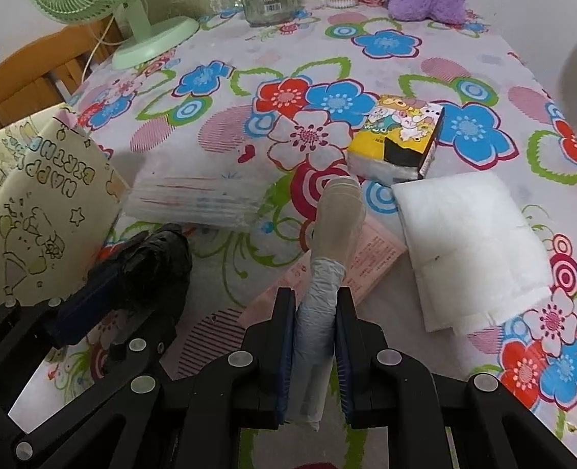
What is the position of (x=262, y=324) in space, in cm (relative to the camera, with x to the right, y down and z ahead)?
(-0.9, 3.0, 10.1)

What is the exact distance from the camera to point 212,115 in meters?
0.277

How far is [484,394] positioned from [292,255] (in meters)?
0.134

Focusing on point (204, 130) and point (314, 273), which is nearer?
point (314, 273)

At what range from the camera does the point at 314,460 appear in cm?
12.0

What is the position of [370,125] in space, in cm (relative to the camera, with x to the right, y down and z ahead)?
(5.4, -7.3, 19.7)

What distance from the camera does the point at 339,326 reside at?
96 mm

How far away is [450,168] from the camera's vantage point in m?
0.194

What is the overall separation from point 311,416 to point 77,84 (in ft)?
2.900

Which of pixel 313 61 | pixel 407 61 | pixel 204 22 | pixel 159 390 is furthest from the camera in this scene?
pixel 204 22

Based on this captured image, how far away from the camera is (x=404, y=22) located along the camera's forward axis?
346mm

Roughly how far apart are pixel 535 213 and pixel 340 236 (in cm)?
15.4

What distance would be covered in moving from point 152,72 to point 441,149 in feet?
1.298

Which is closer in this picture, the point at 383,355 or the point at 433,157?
the point at 383,355

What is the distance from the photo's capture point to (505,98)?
0.226 m

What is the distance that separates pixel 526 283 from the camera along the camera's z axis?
4.62 inches

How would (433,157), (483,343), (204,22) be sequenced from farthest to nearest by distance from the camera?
(204,22) → (433,157) → (483,343)

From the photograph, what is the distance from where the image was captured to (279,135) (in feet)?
0.793

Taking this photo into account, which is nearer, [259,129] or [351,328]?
[351,328]

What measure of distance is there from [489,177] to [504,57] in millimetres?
252

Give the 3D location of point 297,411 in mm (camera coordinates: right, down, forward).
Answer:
(2, 63, 100)

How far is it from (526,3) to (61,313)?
76.8 centimetres

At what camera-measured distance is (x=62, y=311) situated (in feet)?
0.358
